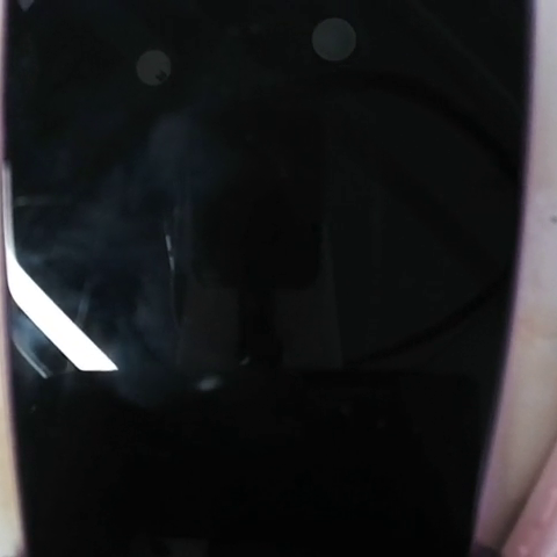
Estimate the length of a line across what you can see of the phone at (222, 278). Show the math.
Real span ≈ 7.8 cm
Opposite edges: (7, 278), (512, 278)
Apparent span = 512 - 7 = 505 px
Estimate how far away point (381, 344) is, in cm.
8.6
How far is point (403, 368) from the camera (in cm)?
8.7
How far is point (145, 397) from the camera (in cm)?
8.4
